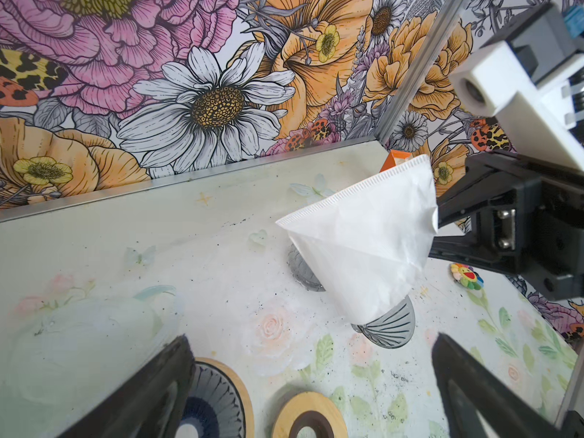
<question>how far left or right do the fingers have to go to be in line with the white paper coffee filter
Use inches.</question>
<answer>Right: 1.5 inches.</answer>
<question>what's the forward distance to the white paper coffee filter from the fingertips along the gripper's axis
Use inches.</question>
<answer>3.6 inches.</answer>
